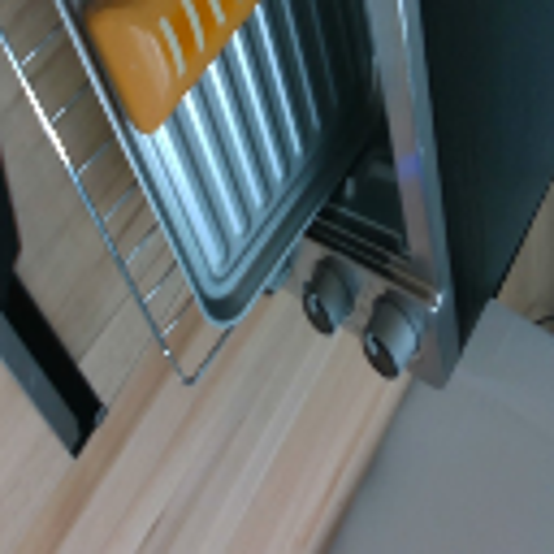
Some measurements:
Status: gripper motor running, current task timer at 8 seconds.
[request] Tell me which of the point at 175,54 and the ribbed pan at 248,175 is more distant from the lens. Answer in a sentence.
[reply] It would be the ribbed pan.
[request] Could you work out the distance between the ribbed pan at 248,175 and point 71,525, in cm? Answer in a sentence.
[reply] It comes to 25.9 cm.
[request] Measure point 49,227 to the point at 175,54, straight line. Give it in cm. Tell me briefly.
[reply] Around 16.4 cm.
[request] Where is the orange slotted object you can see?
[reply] The orange slotted object is over the ribbed metal tray.
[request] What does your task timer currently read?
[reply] My task timer reads 8 seconds.
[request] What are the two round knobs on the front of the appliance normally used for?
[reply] Adjusting the appliance's settings
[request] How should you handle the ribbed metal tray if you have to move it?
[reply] Grip it firmly by the rim and keep it level
